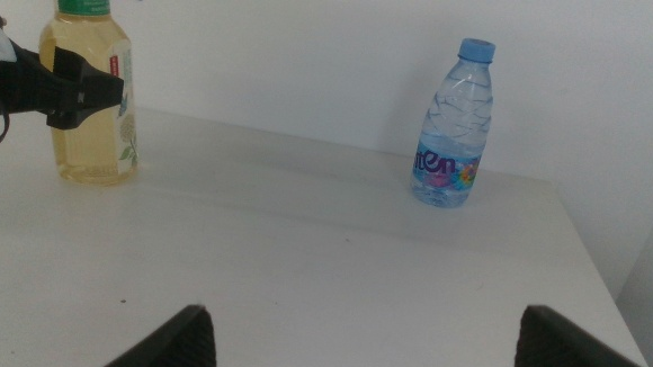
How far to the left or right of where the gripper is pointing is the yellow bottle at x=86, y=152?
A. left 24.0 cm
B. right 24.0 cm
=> A.
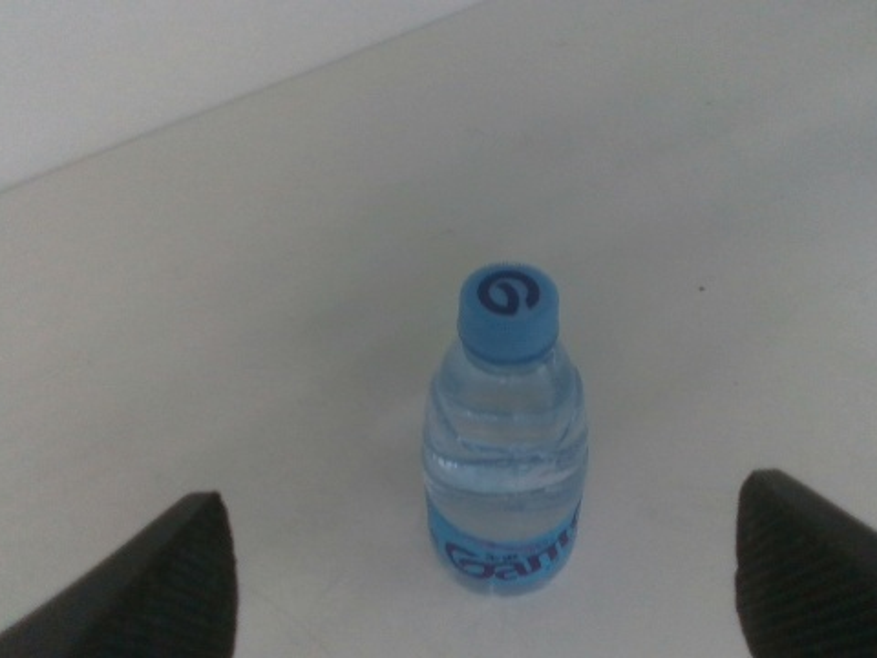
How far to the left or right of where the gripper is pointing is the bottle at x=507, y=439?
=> Right 1.0 cm
